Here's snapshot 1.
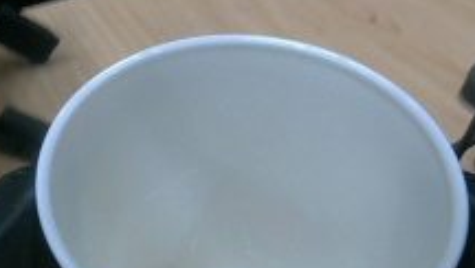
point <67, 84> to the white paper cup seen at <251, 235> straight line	20 centimetres
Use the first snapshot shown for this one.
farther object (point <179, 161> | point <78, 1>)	point <78, 1>
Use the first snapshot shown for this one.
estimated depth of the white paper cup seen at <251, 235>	14 centimetres
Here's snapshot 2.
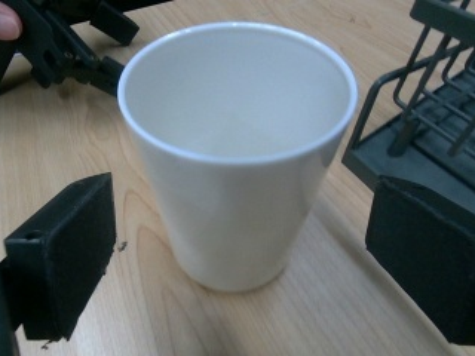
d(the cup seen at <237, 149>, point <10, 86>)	23 centimetres
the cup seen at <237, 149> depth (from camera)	16 centimetres
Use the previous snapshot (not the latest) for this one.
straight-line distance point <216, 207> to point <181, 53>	5 centimetres
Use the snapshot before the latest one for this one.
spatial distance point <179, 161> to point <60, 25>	27 centimetres
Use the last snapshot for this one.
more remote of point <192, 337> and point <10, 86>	point <10, 86>
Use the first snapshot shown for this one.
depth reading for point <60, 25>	35 centimetres
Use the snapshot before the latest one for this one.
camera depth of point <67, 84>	30 centimetres
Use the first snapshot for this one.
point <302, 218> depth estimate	13 centimetres
